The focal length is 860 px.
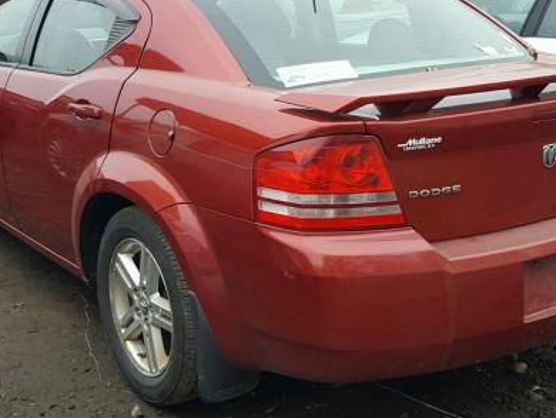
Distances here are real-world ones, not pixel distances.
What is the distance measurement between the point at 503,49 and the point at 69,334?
2289mm

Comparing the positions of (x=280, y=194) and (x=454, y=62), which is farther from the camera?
(x=454, y=62)

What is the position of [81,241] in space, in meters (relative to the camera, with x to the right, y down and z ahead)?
(-0.81, 0.13, 3.58)

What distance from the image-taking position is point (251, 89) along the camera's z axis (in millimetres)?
2834

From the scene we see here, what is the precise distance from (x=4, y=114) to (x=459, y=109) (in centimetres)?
234

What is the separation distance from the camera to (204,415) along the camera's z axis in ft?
10.6

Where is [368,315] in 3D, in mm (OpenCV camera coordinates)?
(264, 312, 2518)

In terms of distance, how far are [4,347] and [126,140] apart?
126 centimetres

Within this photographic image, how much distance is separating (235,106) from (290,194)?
0.40 metres

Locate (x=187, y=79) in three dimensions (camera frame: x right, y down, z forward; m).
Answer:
(-0.32, -0.46, 3.03)

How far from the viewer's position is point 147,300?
3.22 m

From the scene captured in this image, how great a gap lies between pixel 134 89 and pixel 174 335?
0.92 m

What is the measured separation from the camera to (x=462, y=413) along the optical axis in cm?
317

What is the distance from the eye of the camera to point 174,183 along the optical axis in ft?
9.58

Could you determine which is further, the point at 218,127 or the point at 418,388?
the point at 418,388

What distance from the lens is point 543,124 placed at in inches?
108

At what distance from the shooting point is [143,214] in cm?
310

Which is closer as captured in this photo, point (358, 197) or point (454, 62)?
point (358, 197)

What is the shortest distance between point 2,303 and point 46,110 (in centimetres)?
113

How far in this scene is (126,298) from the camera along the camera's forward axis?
3392mm

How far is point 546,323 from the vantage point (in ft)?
9.10
